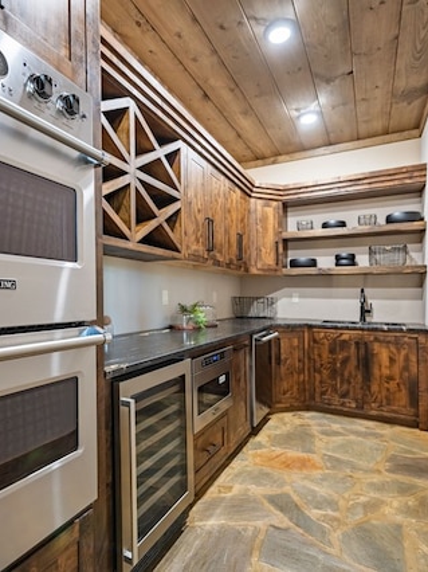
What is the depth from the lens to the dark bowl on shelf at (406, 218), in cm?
369.9
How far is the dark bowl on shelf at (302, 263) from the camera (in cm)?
425.8
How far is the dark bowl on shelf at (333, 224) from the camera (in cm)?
409.4
